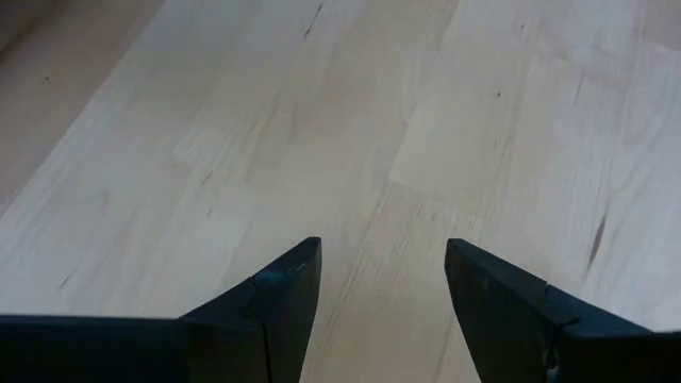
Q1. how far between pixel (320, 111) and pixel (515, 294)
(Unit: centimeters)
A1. 11.8 centimetres

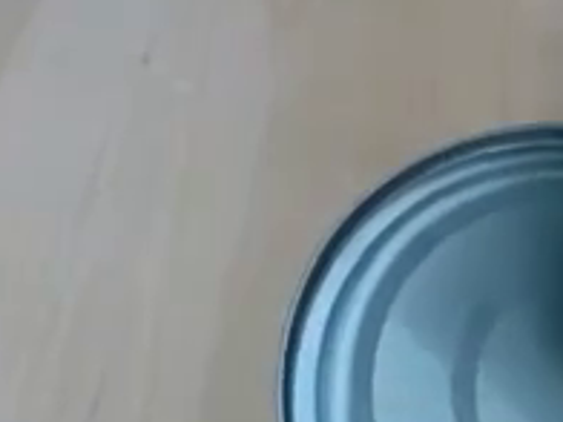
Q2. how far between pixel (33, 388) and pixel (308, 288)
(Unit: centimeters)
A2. 3.7 centimetres

